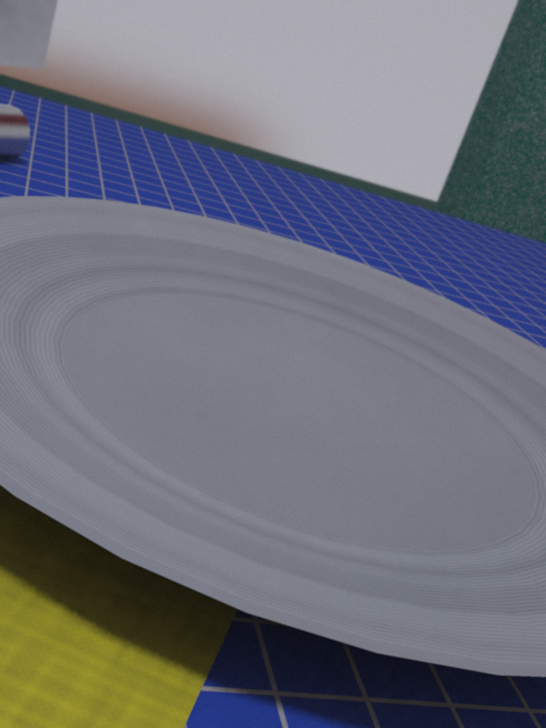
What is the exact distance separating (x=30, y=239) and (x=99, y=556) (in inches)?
6.00

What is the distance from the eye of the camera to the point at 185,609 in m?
0.17

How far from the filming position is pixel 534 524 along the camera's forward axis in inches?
9.44

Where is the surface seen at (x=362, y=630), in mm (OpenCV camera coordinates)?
(16, 47, 149)

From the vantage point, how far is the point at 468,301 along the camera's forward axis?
1.565ft

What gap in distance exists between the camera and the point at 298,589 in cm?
15.9

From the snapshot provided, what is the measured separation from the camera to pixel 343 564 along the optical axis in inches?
7.20

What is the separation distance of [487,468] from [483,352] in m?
0.09

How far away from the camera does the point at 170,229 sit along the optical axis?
0.35m

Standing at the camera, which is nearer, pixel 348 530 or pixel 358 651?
pixel 358 651

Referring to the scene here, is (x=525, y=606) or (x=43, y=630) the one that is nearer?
(x=43, y=630)

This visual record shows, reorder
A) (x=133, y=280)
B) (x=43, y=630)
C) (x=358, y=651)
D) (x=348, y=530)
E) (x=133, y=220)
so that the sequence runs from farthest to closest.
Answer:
(x=133, y=220) → (x=133, y=280) → (x=348, y=530) → (x=358, y=651) → (x=43, y=630)

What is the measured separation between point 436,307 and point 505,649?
229 millimetres

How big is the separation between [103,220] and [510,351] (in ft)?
0.57

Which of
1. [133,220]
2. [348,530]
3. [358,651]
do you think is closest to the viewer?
[358,651]

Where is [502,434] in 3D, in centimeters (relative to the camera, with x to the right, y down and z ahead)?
(8.1, 2.5, 29.7)

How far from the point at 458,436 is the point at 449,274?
26.0 centimetres

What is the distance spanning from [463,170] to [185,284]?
1.76m

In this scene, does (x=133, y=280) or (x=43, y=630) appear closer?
(x=43, y=630)

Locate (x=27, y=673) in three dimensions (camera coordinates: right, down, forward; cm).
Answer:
(-4.1, 5.2, 14.1)

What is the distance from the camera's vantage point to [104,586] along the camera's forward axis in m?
0.17

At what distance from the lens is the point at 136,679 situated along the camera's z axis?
148mm

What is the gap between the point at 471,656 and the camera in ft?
0.50
